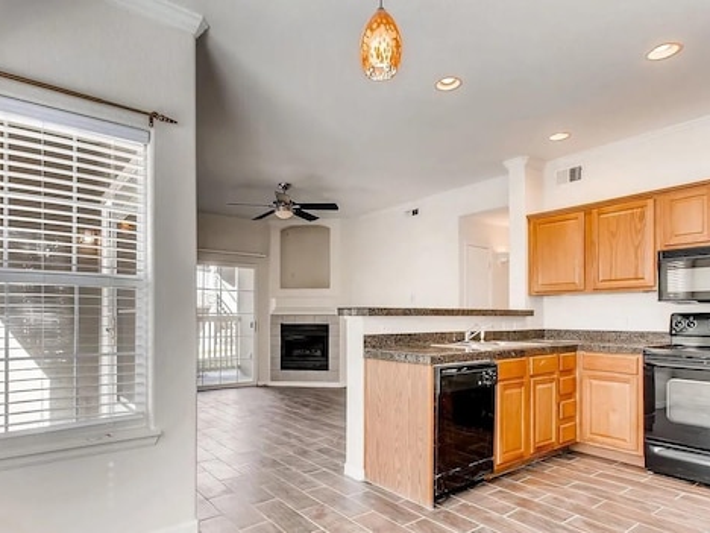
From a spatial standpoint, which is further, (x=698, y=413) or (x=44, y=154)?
(x=698, y=413)

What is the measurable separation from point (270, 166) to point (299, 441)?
2.92m

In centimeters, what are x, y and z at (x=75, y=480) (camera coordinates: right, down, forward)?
(-128, 98, 217)

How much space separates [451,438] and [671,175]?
9.79 ft

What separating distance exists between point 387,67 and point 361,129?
2.67m

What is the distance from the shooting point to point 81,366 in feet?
7.36

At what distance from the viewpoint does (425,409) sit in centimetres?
304

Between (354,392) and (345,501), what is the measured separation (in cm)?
75

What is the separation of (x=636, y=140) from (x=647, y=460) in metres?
2.72

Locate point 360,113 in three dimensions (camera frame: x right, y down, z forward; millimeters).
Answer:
(41, -1247, 3890)

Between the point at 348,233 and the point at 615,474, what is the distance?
5.44 m

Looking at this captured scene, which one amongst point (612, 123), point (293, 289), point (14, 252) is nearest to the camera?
point (14, 252)

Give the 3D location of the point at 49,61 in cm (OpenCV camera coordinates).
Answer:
(-141, -94, 217)

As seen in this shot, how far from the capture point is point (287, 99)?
3.64m

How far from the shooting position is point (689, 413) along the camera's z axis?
3462mm

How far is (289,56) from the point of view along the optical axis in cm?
301

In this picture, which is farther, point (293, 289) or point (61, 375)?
point (293, 289)

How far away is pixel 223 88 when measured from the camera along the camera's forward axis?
11.3 ft

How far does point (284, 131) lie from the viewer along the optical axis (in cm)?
431

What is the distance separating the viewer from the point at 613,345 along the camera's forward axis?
3995mm

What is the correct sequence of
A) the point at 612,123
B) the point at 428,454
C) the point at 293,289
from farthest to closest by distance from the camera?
the point at 293,289, the point at 612,123, the point at 428,454

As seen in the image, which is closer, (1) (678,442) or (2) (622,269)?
(1) (678,442)

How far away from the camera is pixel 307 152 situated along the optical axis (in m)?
4.88
